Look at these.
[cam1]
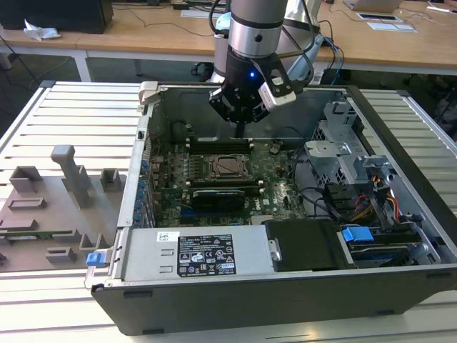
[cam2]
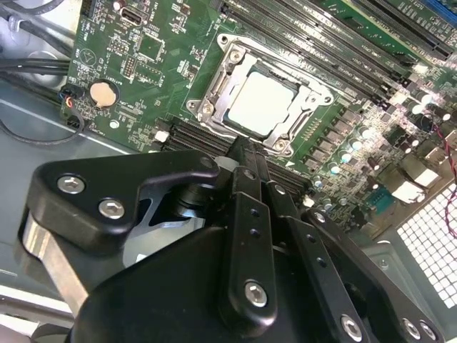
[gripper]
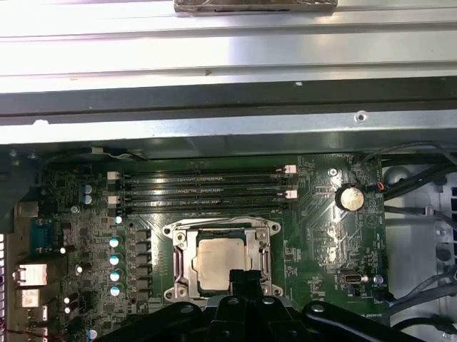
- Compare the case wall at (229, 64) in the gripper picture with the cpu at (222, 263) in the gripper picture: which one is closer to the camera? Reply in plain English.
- The cpu is in front.
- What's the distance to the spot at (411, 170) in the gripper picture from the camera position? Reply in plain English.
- About 261 millimetres.
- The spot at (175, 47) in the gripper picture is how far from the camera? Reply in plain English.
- The depth is 283 millimetres.
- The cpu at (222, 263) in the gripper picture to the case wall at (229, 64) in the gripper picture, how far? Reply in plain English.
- Somewhere around 190 millimetres.
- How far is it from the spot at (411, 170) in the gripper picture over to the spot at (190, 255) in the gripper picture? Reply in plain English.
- It comes to 216 millimetres.
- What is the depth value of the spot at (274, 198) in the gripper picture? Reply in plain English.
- Roughly 245 millimetres from the viewpoint.
